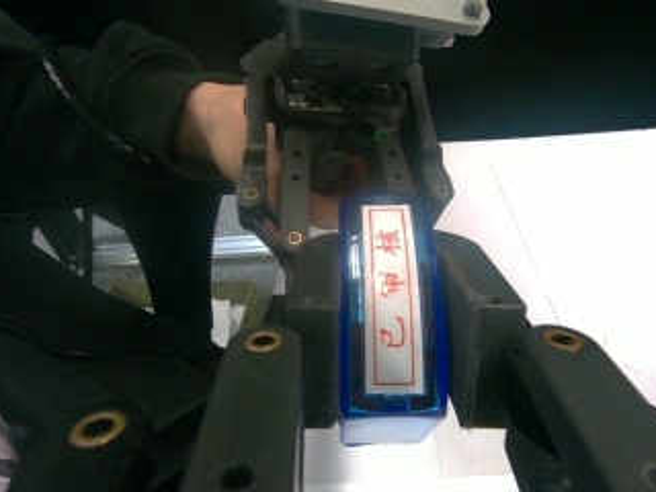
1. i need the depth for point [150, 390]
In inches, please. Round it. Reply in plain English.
In this image, the depth of point [150, 390] is roughly 13 inches.
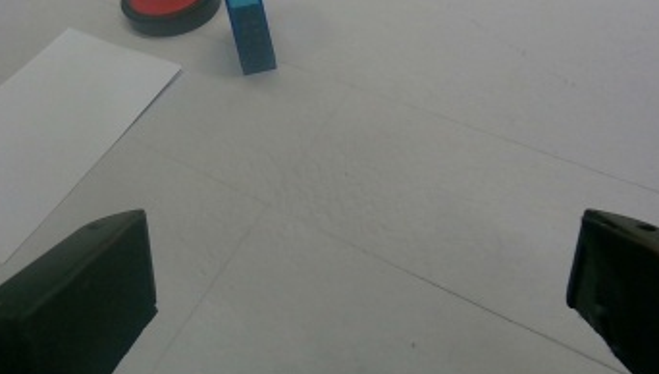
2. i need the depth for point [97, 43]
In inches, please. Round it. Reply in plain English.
In this image, the depth of point [97, 43] is roughly 11 inches.
